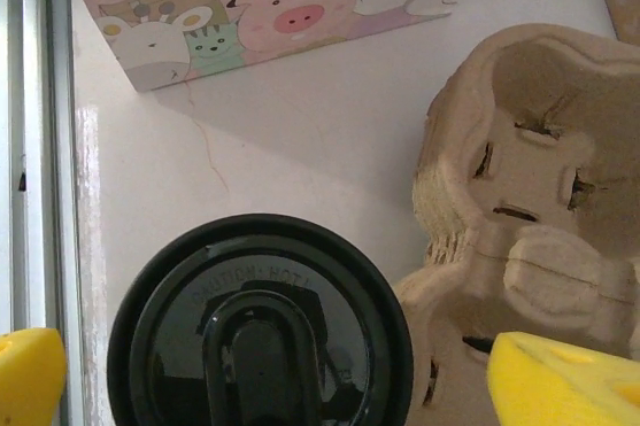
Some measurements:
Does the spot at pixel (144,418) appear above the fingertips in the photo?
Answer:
No.
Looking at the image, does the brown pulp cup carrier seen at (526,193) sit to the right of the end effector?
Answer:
Yes.
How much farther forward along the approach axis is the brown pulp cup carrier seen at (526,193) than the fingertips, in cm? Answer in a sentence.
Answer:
Projected onto the approach axis, the distance from the fingertips to the brown pulp cup carrier seen at (526,193) comes to 12.4 centimetres.
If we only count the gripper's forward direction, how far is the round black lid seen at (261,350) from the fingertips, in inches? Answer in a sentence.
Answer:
Projected onto the approach axis, the distance from the fingertips to the round black lid seen at (261,350) comes to 0.8 inches.
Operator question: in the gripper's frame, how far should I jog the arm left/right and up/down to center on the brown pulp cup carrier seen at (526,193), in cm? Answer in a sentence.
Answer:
The alignment correction needed for the brown pulp cup carrier seen at (526,193) in the tool frame is 12.1 centimetres right and 2.6 centimetres down.
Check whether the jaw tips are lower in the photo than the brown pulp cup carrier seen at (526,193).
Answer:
Yes.
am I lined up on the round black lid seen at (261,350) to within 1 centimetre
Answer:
No.
